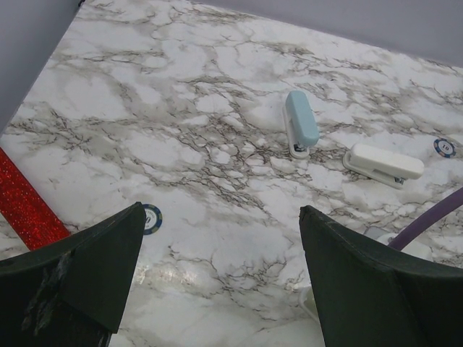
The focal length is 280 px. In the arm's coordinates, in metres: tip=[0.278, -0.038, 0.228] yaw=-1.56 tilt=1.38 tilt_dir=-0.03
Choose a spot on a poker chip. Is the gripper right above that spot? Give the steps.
Poker chip: pixel (153, 222)
Where the gripper would land: (196, 278)
Offset right in the picture ≈ -0.057 m
Offset up in the picture ≈ 0.066 m
Picture right, in the arm's axes = (cos(yaw), sin(yaw)) = (cos(-1.56), sin(-1.56)) = (0.011, -1.000)
Picture up, in the arm's axes = (-sin(yaw), cos(yaw)) = (1.000, 0.011)
Move = offset right × picture right + offset up × picture up = -0.057 × (0.011, -1.000) + 0.066 × (1.000, 0.011) = (0.065, 0.058) m
Target = tip + move = (0.278, -0.038) + (0.065, 0.058) = (0.343, 0.020) m
Distance to move = √(0.065² + 0.058²) = 0.087 m
Lined up (within 0.02 m)? 0.087 ≥ 0.02, so no
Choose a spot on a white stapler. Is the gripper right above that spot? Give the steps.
White stapler: pixel (386, 166)
Where the gripper would land: (196, 278)
Offset right in the picture ≈ 0.260 m
Offset up in the picture ≈ 0.151 m
Picture right, in the arm's axes = (cos(yaw), sin(yaw)) = (cos(-1.56), sin(-1.56)) = (0.011, -1.000)
Picture up, in the arm's axes = (-sin(yaw), cos(yaw)) = (1.000, 0.011)
Move = offset right × picture right + offset up × picture up = 0.260 × (0.011, -1.000) + 0.151 × (1.000, 0.011) = (0.154, -0.258) m
Target = tip + move = (0.278, -0.038) + (0.154, -0.258) = (0.432, -0.296) m
Distance to move = √(0.154² + (-0.258)²) = 0.300 m
Lined up (within 0.02 m)? 0.300 ≥ 0.02, so no
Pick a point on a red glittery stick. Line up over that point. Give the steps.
Red glittery stick: pixel (37, 225)
Where the gripper would land: (196, 278)
Offset right in the picture ≈ -0.174 m
Offset up in the picture ≈ 0.043 m
Picture right, in the arm's axes = (cos(yaw), sin(yaw)) = (cos(-1.56), sin(-1.56)) = (0.011, -1.000)
Picture up, in the arm's axes = (-sin(yaw), cos(yaw)) = (1.000, 0.011)
Move = offset right × picture right + offset up × picture up = -0.174 × (0.011, -1.000) + 0.043 × (1.000, 0.011) = (0.041, 0.174) m
Target = tip + move = (0.278, -0.038) + (0.041, 0.174) = (0.319, 0.136) m
Distance to move = √(0.041² + 0.174²) = 0.179 m
Lined up before the move (within 0.02 m)? 0.179 ≥ 0.02, so no
